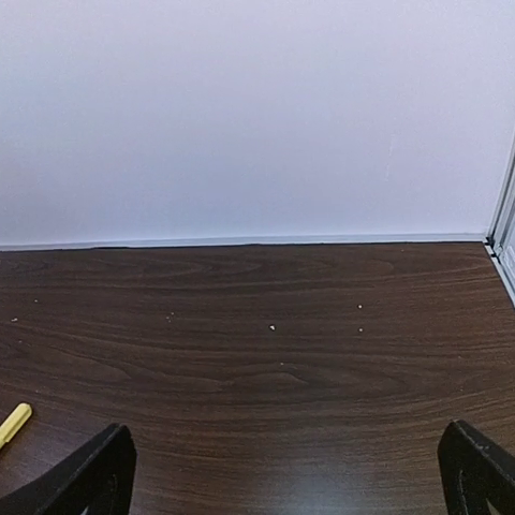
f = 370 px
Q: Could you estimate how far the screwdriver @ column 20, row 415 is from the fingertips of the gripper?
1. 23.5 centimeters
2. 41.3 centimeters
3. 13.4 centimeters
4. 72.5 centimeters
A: 2
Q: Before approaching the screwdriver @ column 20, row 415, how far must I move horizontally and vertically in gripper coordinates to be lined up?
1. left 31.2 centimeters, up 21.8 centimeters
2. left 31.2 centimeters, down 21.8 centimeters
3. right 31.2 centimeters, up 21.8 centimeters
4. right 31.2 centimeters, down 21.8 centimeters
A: 2
